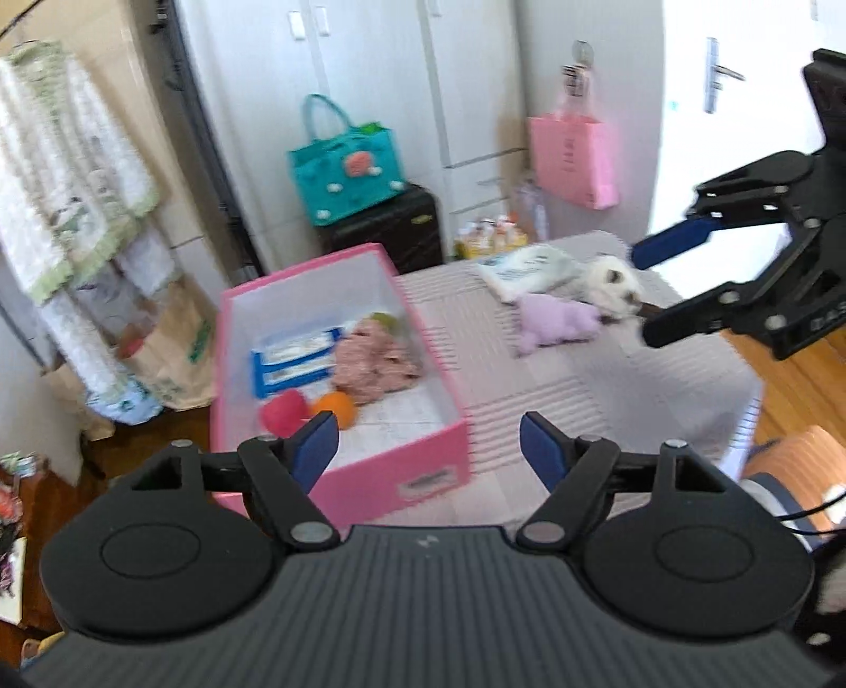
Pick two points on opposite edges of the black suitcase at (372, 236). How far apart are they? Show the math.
Physical size ≈ 34.8 cm
Edge pixels: (323, 249), (438, 221)
Size in the image = √((438 - 323)² + (249 - 221)²) = 118 px
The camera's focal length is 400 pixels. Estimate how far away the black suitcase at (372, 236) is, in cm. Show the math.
Distance = focal length × physical size / size in the image = 400 × 34.8 / 118 = 118.0 cm
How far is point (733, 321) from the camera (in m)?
0.130
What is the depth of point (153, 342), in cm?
92.6
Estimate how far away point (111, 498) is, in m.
0.056
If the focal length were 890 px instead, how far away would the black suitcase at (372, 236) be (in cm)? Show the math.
Distance = focal length × physical size / size in the image = 890 × 34.8 / 118 = 262.5 cm
